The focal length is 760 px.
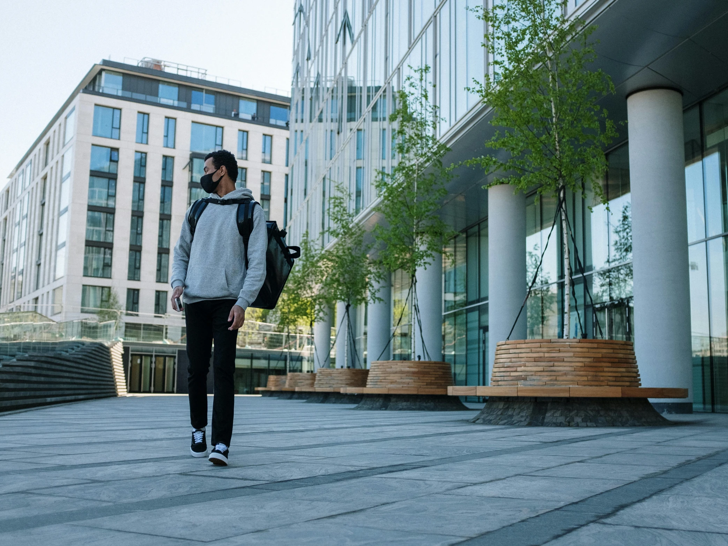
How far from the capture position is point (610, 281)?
17.8 meters

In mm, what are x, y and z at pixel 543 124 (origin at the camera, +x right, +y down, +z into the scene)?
(2506, -2069, 10506)

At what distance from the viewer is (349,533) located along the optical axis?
2.35 metres

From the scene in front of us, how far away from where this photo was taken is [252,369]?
4915 centimetres

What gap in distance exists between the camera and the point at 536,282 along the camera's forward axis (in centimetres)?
2212

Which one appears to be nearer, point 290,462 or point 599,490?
point 599,490

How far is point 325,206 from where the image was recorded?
3136 centimetres

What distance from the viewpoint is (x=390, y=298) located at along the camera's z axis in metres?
30.9

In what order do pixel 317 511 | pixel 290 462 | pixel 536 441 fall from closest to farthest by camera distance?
pixel 317 511, pixel 290 462, pixel 536 441

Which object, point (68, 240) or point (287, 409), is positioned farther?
point (68, 240)

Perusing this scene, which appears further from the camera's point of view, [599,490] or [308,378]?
[308,378]

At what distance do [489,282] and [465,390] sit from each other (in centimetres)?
1024

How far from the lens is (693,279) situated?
14.7 m

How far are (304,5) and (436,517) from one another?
37.9 m

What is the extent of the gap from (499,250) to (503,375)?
34.8 feet

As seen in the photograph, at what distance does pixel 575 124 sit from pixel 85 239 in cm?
5882

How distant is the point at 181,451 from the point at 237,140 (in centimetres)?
6648

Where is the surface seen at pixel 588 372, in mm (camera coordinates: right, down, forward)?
(2552, 1129, 8559)

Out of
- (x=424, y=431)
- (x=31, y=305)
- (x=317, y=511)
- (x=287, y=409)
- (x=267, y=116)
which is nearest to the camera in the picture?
(x=317, y=511)

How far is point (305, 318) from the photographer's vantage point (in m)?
30.3

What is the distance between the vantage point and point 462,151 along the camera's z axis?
58.5 ft

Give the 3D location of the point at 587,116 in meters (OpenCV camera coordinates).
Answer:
(3.04, -2.13, 10.25)

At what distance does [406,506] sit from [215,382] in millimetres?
2013
